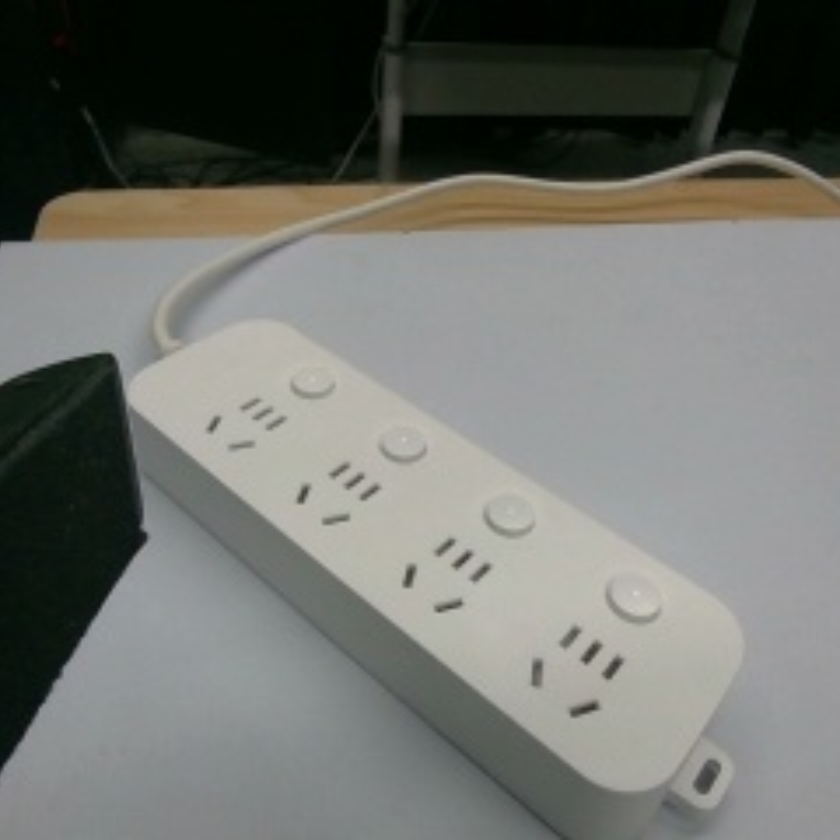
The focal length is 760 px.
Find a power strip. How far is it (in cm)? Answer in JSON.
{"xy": [432, 540], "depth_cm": 21.5}
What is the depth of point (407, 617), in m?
0.20
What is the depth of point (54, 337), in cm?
32.4
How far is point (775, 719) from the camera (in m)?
0.22
